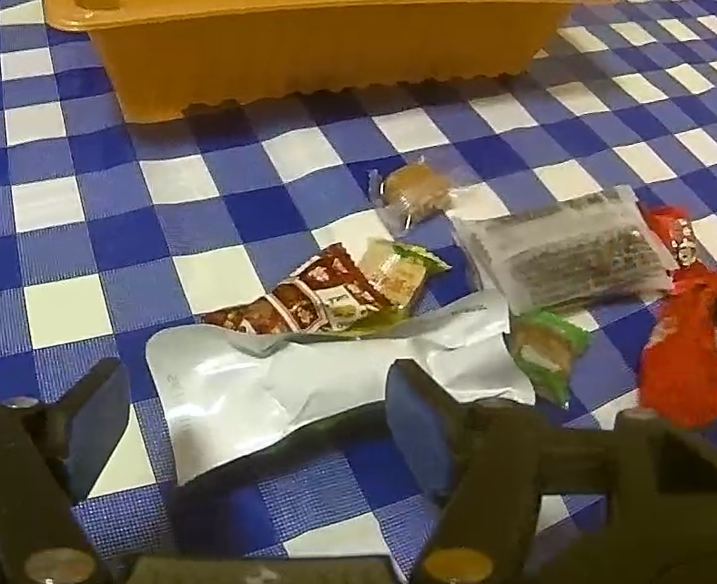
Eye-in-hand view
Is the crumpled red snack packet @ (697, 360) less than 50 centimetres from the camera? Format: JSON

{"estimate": true}

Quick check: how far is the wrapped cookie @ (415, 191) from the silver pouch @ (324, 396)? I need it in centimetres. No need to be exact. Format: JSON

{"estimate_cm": 11}

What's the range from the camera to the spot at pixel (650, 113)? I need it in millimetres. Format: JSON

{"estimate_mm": 356}

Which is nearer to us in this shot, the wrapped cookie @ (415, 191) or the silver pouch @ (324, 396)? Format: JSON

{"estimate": "silver pouch"}

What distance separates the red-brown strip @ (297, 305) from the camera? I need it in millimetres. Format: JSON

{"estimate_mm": 217}

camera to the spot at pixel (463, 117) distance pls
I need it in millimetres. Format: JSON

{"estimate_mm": 323}

